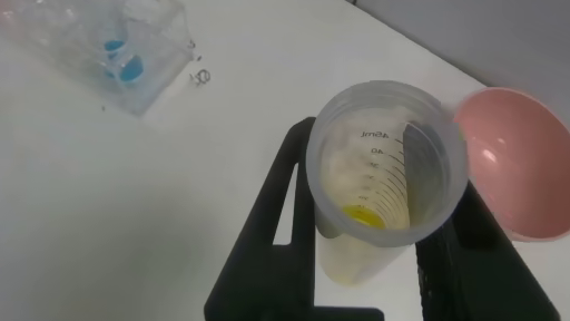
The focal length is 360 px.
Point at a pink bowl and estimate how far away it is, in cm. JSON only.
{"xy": [528, 165], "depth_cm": 37.9}
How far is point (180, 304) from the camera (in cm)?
27.8
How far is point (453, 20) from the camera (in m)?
0.40
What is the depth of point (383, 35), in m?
0.44
